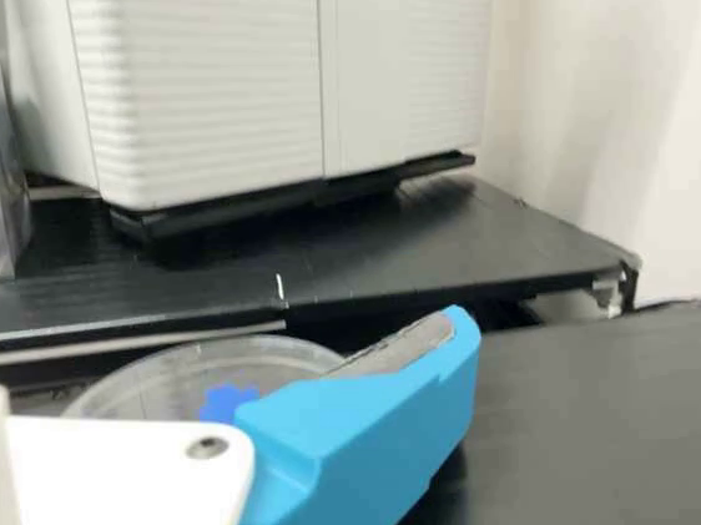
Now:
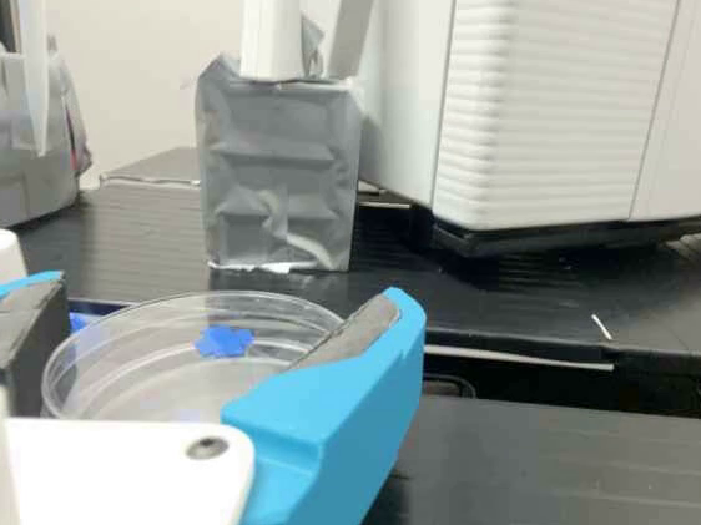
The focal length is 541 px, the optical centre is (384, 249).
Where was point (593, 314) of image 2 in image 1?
[277, 276]
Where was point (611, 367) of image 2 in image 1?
[284, 323]
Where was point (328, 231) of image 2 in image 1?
out of view
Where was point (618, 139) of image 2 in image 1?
[287, 99]
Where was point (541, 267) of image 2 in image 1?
[252, 236]
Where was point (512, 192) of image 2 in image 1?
[175, 166]
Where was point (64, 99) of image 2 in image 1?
out of view
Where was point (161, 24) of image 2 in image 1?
out of view
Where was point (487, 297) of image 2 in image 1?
[174, 278]
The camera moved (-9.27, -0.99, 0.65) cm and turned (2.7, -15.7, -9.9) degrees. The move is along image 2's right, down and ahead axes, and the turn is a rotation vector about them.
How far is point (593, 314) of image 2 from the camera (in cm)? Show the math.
In image 1: (277, 276)
Lens distortion: small
Without the rotation = (277, 276) rotated by (-2.7, 15.7, 9.9) degrees = (421, 295)
Disparity in x = 421 - 593 = -172 px
Pixels from centre = 421 - 384 = 37 px
Depth = (focal length × move right - pixels from centre × move ahead) / disparity = (541 × (-9.27) - 37 × 0.65) / (-172) = (-5015.07 - 24.05) / (-172) = -5039.12 / (-172) = 29.3 cm
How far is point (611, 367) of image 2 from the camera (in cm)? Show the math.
In image 1: (284, 323)
Lens distortion: small
Without the rotation = (284, 323) rotated by (-2.7, 15.7, 9.9) degrees = (419, 342)
Disparity in x = 419 - 611 = -192 px
Pixels from centre = 419 - 384 = 35 px
Depth = (focal length × move right - pixels from centre × move ahead) / disparity = (541 × (-9.27) - 35 × 0.65) / (-192) = (-5015.07 - 22.75) / (-192) = -5037.82 / (-192) = 26.2 cm
